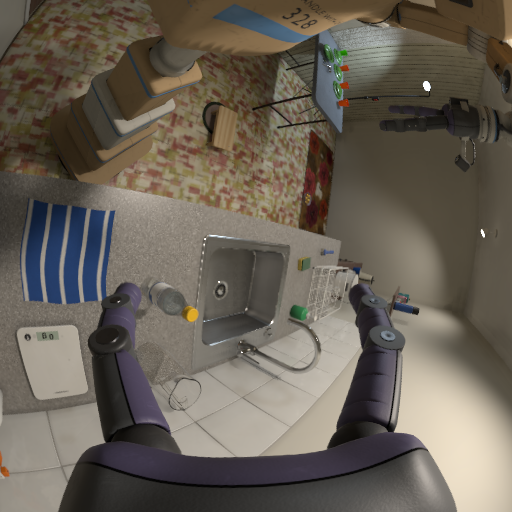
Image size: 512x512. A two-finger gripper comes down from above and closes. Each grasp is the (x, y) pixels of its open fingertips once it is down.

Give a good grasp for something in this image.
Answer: [[178, 320], [190, 300]]

